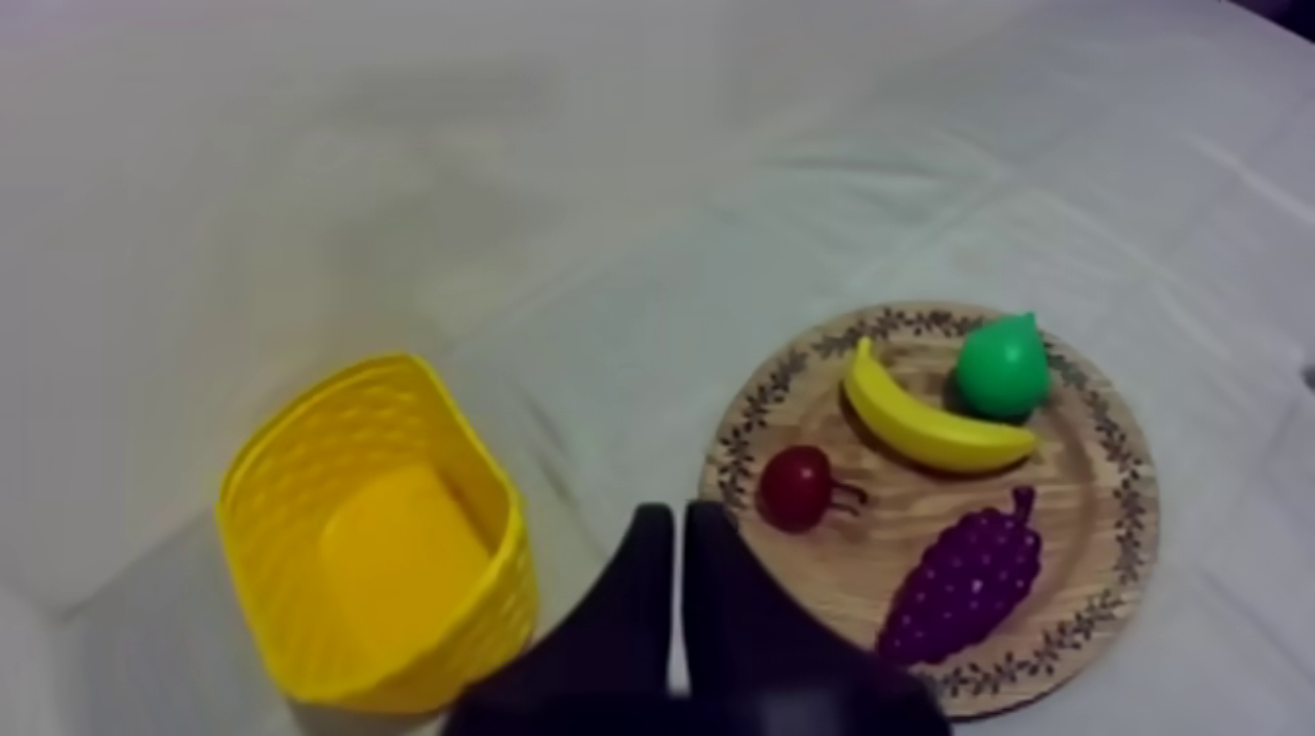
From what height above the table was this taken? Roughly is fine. 47 cm
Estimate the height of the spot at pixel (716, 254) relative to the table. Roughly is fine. 0 cm
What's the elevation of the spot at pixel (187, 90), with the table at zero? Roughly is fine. 32 cm
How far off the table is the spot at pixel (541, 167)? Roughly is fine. 11 cm
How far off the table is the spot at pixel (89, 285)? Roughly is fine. 24 cm
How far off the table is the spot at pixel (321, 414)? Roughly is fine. 9 cm
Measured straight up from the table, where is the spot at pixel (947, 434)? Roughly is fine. 4 cm
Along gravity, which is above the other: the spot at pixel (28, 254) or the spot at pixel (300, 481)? The spot at pixel (28, 254)
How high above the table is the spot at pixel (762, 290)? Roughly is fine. 0 cm
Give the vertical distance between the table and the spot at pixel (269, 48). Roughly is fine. 31 cm
